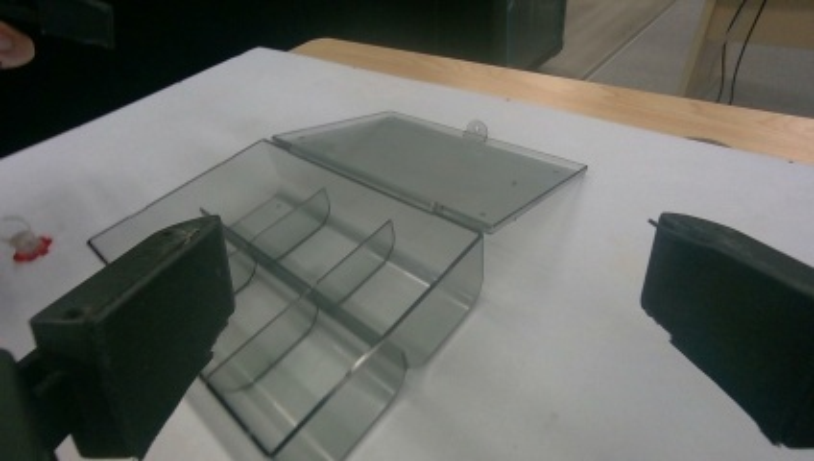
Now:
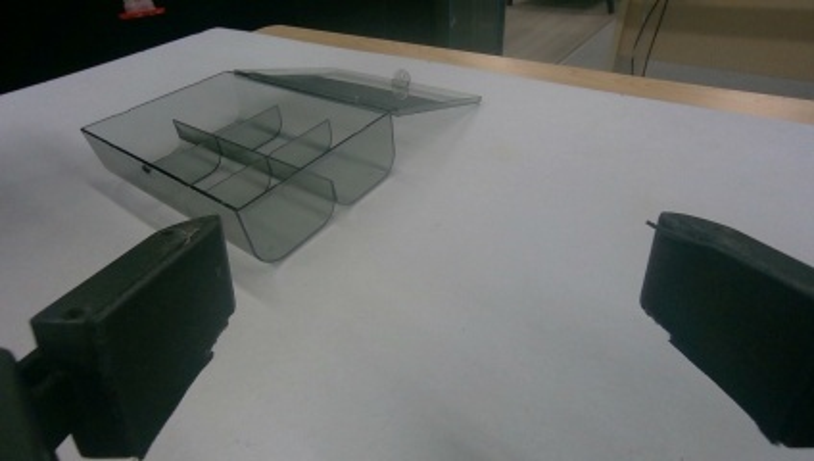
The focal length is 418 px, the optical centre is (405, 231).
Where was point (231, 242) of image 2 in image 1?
[267, 432]
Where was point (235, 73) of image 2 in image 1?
[272, 144]
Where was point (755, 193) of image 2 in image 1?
out of view
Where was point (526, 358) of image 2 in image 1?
out of view
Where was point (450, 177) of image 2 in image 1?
[560, 315]
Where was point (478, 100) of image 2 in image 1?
[582, 170]
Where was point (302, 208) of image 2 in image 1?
[363, 400]
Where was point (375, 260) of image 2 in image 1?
out of view
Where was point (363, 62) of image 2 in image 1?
[425, 100]
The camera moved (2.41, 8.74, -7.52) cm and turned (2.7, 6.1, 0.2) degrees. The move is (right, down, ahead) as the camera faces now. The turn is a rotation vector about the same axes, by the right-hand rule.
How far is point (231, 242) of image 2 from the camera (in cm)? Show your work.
In image 1: (267, 432)
Lens distortion: small
With the camera's turn undone = (267, 432) rotated by (-2.7, -6.1, -0.2) degrees = (212, 467)
Disparity in y = 467 − 242 = 225 px
Pixels from centre = 467 − 231 = 236 px
Depth = (focal length × move down − pixels from centre × move ahead) ÷ disparity = (418 × 8.74 − 236 × (-7.52)) ÷ 225 = (3653.32 − (-1774.72)) ÷ 225 = 5428.04 ÷ 225 = 24.1 cm
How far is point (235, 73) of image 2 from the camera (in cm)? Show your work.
In image 1: (272, 144)
Lens distortion: small
With the camera's turn undone = (272, 144) rotated by (-2.7, -6.1, -0.2) degrees = (222, 162)
Disparity in y = 162 − 73 = 89 px
Pixels from centre = 162 − 231 = -69 px
Depth = (focal length × move down − pixels from centre × move ahead) ÷ disparity = (418 × 8.74 − (-69) × (-7.52)) ÷ 89 = (3653.32 − 518.88) ÷ 89 = 3134.44 ÷ 89 = 35.2 cm
